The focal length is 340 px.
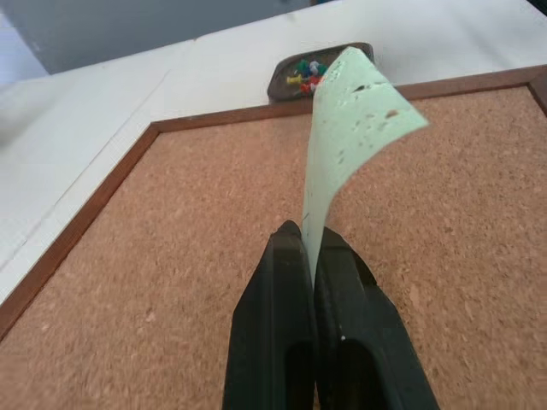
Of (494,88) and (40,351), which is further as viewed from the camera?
(494,88)

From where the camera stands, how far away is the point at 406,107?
0.199 feet

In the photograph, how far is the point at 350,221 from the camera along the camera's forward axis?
0.158 metres

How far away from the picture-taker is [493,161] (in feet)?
0.522

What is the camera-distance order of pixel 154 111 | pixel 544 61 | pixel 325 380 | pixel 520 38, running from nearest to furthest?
pixel 325 380
pixel 544 61
pixel 520 38
pixel 154 111

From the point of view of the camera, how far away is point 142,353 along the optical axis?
13.8 cm

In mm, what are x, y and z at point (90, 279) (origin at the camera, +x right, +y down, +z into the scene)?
(-97, 38, 179)

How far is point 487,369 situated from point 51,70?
2.995 ft

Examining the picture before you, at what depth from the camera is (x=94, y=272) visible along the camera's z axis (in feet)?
0.598

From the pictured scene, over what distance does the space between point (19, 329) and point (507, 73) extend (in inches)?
12.13

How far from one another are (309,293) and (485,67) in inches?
9.81

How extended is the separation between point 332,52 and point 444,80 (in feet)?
0.409

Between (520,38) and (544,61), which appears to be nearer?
(544,61)

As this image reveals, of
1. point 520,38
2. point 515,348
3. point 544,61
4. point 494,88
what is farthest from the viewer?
point 520,38

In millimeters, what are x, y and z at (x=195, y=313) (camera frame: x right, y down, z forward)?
(-33, 45, 145)

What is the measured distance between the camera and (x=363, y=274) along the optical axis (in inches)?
2.74

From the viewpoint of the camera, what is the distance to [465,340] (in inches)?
4.28

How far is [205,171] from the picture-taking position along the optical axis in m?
0.224

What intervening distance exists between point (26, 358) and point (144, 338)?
0.060 metres

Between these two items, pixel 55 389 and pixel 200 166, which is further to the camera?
pixel 200 166

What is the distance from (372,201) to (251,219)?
0.202 feet

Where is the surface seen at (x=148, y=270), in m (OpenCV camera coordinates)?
(-0.063, 0.032, 0.172)

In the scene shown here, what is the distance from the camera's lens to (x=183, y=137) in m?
0.268
